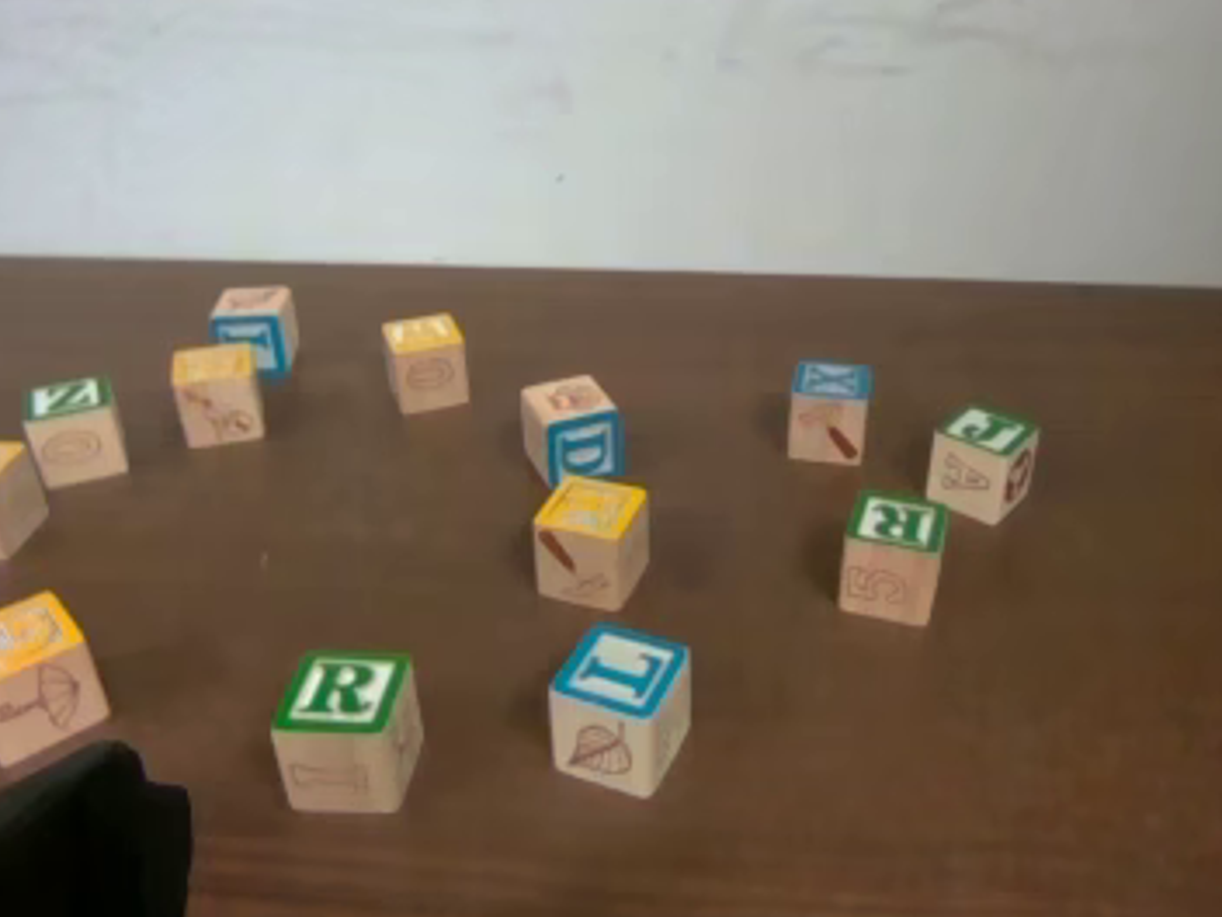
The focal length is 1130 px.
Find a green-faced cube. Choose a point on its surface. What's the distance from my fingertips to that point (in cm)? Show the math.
Where the fingertips would meet: at (703, 816), depth ≈ 9.5 cm
Green-faced cube: at (348, 717), depth ≈ 29.6 cm
Ahead = object depth − fingertip depth = 29.6 − 9.5 = 20.1 cm
Right of the fingertips ≈ -9.4 cm
Down from the fingertips ≈ 4.8 cm
Distance = √(ahead² + right² + down²) = √(20.1² + (-9.4)² + 4.8²) = 22.7 cm
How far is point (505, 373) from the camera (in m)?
0.540
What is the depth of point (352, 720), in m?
0.295
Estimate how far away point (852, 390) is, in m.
0.468
